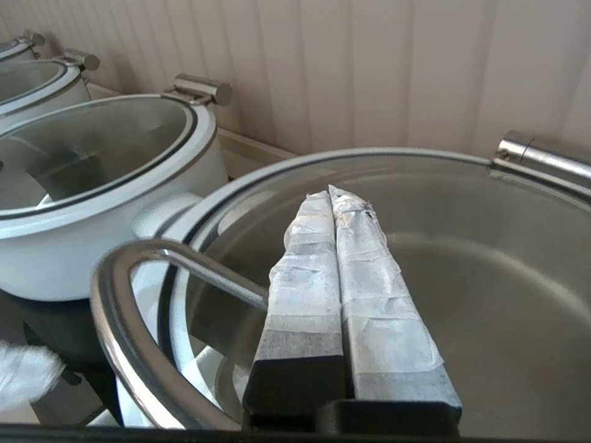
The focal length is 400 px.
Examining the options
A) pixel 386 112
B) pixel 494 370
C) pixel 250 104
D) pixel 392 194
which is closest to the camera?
pixel 494 370

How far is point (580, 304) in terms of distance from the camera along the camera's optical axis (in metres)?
0.294

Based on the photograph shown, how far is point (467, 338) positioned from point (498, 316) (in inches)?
1.30

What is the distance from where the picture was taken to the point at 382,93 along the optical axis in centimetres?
43.9

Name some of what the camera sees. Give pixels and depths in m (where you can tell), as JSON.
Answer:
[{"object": "steel handle", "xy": [120, 267]}, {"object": "hinge clip", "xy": [569, 166], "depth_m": 0.307}, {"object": "lid", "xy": [520, 296], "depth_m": 0.323}]

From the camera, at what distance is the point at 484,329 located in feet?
1.033

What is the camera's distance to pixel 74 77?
71.5cm

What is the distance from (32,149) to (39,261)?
20.4cm

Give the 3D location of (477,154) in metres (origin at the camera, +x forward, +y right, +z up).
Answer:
(0.395, 0.183, 0.068)

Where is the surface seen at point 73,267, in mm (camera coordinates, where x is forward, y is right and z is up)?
(398, -223, -46)

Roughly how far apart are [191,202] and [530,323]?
315mm

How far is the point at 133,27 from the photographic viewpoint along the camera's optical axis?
726 millimetres

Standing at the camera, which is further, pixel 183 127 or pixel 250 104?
pixel 250 104

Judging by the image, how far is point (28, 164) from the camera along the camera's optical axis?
495 millimetres

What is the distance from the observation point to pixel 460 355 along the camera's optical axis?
0.304 meters

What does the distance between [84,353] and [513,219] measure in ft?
1.338

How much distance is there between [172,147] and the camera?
0.429m

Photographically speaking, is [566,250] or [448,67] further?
[448,67]
